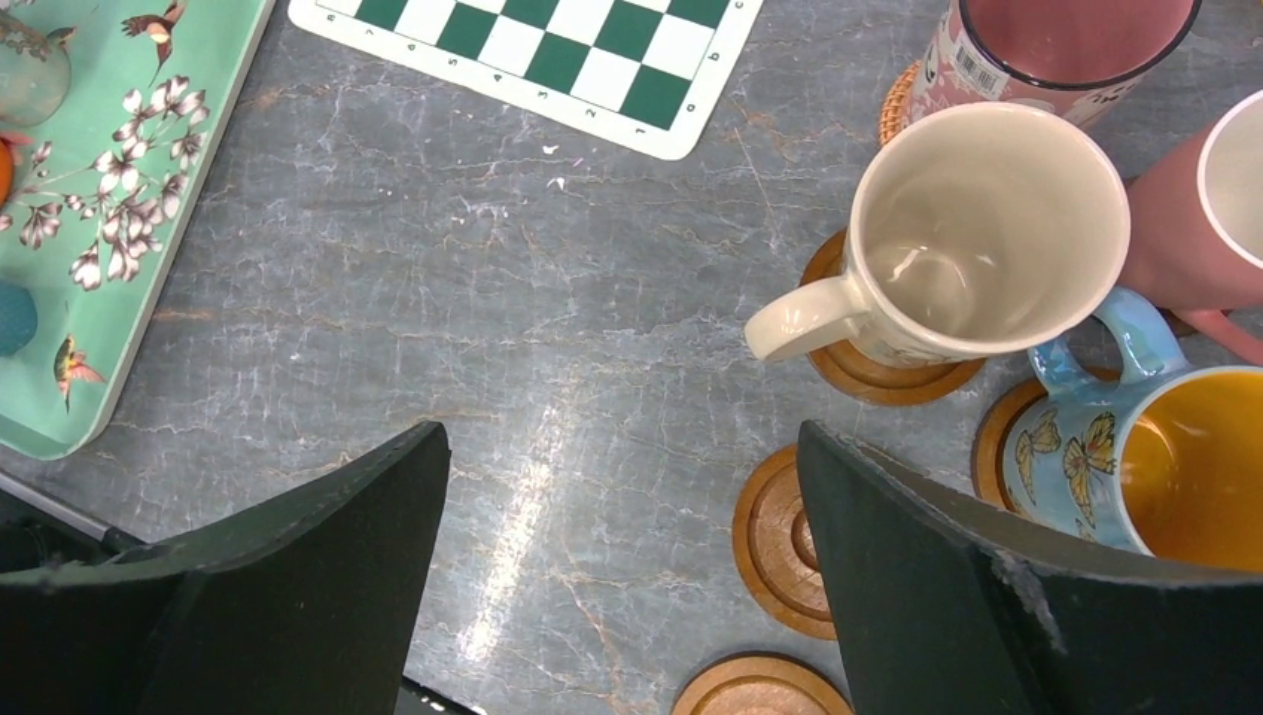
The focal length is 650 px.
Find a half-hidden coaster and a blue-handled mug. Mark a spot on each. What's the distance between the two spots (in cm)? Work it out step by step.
Half-hidden coaster: at (773, 547), depth: about 35.9 cm
Blue-handled mug: at (1150, 472), depth: about 32.4 cm
Gap across the image: about 19.0 cm
Depth gap = 35.9 - 32.4 = 3.5 cm
Total distance = sqrt(gap across the image^2 + depth gap^2) = sqrt(19.0^2 + 3.5^2) = 19.3 cm
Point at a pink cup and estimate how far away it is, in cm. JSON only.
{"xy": [1195, 256], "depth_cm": 26.5}
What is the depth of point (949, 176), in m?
0.28
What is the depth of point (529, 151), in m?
0.43
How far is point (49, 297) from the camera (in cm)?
49.0
